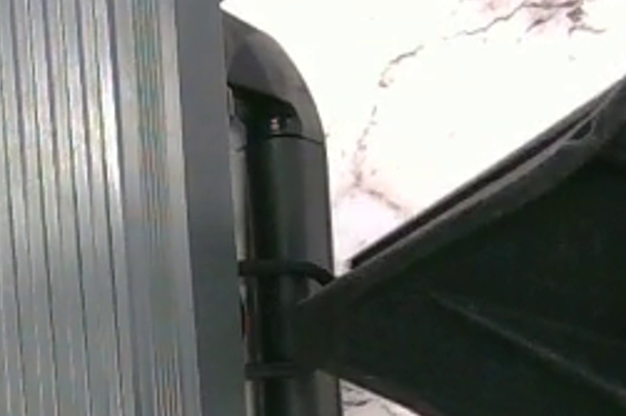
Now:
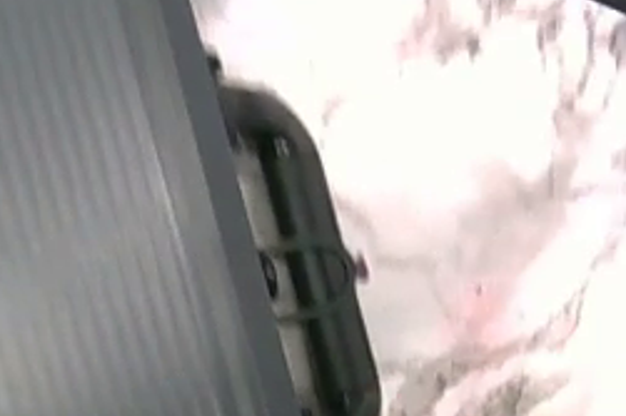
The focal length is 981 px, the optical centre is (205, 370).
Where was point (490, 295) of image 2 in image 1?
hidden
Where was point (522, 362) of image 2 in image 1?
out of view
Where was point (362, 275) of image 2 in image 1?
hidden
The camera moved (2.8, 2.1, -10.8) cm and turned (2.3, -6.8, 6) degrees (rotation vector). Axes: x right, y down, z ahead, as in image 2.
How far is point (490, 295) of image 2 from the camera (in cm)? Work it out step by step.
In image 1: hidden, so can't triangulate
Depth ~ 38.9 cm
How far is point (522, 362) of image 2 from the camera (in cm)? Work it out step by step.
In image 1: out of view, so can't triangulate
Depth ~ 39.0 cm
